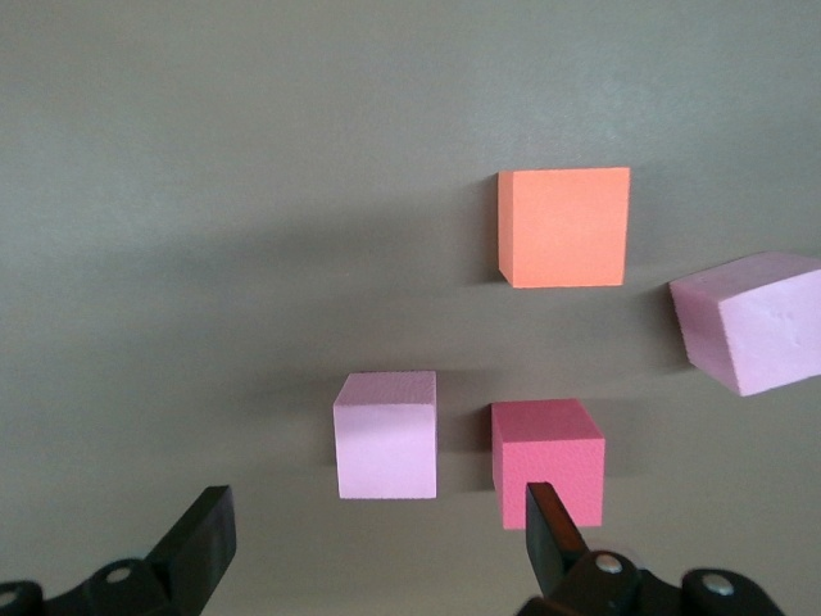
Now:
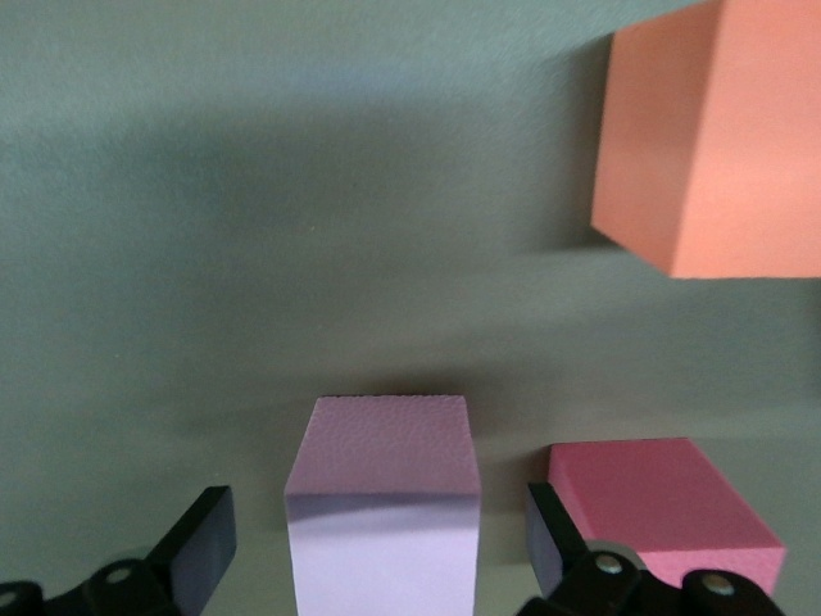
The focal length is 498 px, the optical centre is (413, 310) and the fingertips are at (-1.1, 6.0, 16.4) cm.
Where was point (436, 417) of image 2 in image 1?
[417, 379]
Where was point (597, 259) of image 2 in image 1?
[504, 287]
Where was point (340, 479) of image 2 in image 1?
[362, 400]
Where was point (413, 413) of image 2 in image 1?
[405, 378]
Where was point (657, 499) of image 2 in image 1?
[544, 423]
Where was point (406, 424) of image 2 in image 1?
[400, 382]
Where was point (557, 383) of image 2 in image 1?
[491, 363]
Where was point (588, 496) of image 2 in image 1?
[505, 423]
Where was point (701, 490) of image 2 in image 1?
[571, 419]
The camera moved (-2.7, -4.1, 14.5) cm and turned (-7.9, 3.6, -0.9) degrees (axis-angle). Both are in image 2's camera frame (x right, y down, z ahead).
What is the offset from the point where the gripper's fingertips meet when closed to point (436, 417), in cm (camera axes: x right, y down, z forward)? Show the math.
Match in image 1: (417, 379)
Lens distortion: small
Corrected for the turn = (417, 379) rotated by (7.9, -3.6, 0.9) degrees = (385, 310)
Shift in y = 310 - 417 = -107 px
Pixels from centre = 310 - 310 = 0 px
Depth = (focal length * move down - pixels from centre * move ahead) / shift = (498 * (-4.1) - 0 * 14.5) / (-107) = (-2041.8 - 0) / (-107) = -2041.8 / (-107) = 19.1 cm
Right of the camera = (x - centre x) * depth / focal length = (436 - 413) * 19.1 / 498 = 0.9 cm
Down from the camera = (y - centre y) * depth / focal length = (417 - 310) * 19.1 / 498 = 4.1 cm
Offset = (right, down, depth) - fingertips = (0.9, 4.1, 19.1) - (-1.1, 6.0, 16.4) = (2.0, -1.9, 2.7) cm
Between the fingers? no
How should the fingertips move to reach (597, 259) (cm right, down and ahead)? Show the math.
Match in image 1: (504, 287)
Lens distortion: small
Corrected for the turn = (504, 287) rotated by (7.9, -3.6, 0.9) degrees = (474, 219)
Shift in x = 474 - 597 = -123 px
Pixels from centre = 474 - 413 = 61 px
Depth = (focal length * move right - pixels from centre * move ahead) / shift = (498 * (-2.7) - 61 * 14.5) / (-123) = (-1344.6 - 884.5) / (-123) = -2229.1 / (-123) = 18.1 cm
Right of the camera = (x - centre x) * depth / focal length = (597 - 413) * 18.1 / 498 = 6.7 cm
Down from the camera = (y - centre y) * depth / focal length = (259 - 310) * 18.1 / 498 = -1.9 cm
Offset = (right, down, depth) - fingertips = (6.7, -1.9, 18.1) - (-1.1, 6.0, 16.4) = (7.8, -7.9, 1.7) cm
Between the fingers? no
